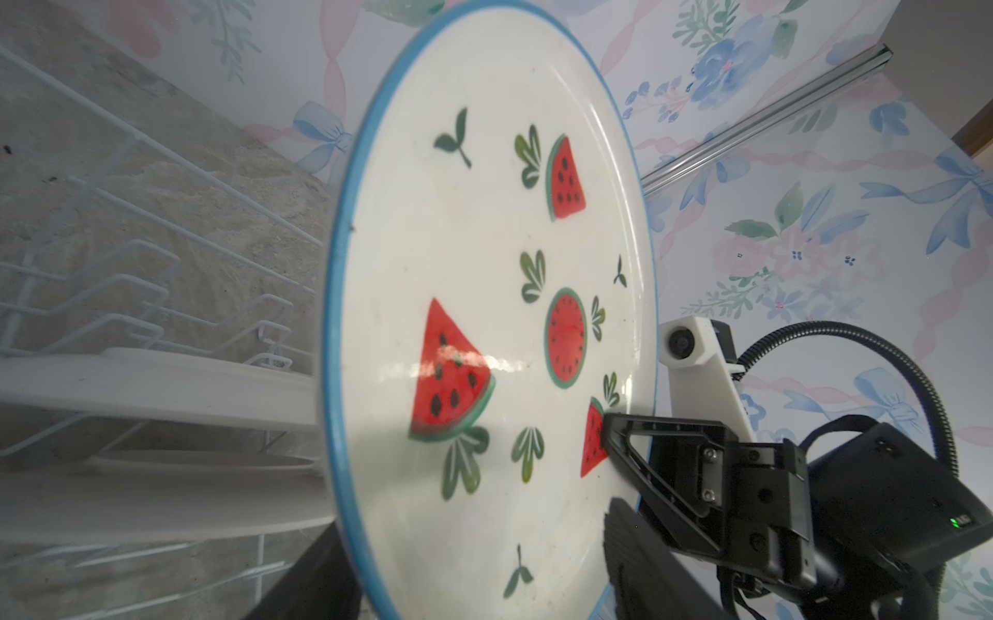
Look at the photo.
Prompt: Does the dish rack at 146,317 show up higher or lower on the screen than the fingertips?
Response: higher

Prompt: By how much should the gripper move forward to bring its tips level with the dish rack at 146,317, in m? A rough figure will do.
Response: 0.19

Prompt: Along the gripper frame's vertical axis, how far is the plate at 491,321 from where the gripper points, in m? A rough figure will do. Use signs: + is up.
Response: +0.04

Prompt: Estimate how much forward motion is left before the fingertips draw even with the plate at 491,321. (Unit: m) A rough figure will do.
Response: 0.04

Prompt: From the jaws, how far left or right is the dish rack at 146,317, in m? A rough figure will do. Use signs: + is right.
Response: -0.27

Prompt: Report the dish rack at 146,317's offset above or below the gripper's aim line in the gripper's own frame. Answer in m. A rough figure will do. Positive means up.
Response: -0.03

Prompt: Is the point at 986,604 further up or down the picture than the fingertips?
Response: down

